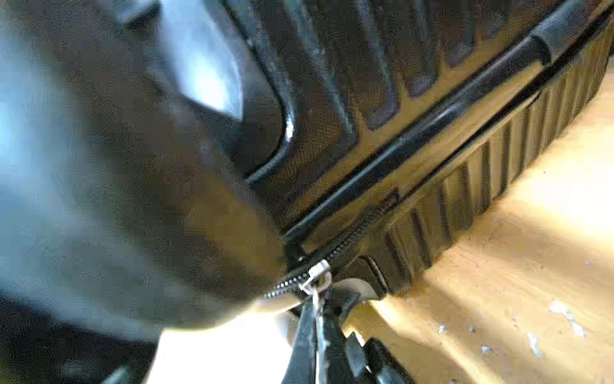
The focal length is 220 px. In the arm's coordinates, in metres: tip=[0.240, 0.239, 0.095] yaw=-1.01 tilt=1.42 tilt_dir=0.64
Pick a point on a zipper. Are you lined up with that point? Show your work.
Zipper: pixel (351, 239)
Spot straight below the gripper: (308, 313)
Gap right in the picture ~ 0.028 m
Gap up in the picture ~ 0.017 m
Picture right, in the arm's axes = (cos(yaw), sin(yaw)) = (cos(-1.01), sin(-1.01)) = (0.532, -0.847)
Picture up, in the arm's axes = (-sin(yaw), cos(yaw)) = (0.847, 0.532)
Move = gap right * picture right + gap up * picture up = 0.028 * (0.532, -0.847) + 0.017 * (0.847, 0.532) = (0.029, -0.015) m
Goal = tip + move = (0.240, 0.239) + (0.029, -0.015) = (0.269, 0.224) m
Length of the move = sqrt(0.029**2 + (-0.015)**2) = 0.033 m
Lined up (within 0.02 m)? 0.033 >= 0.02, so no
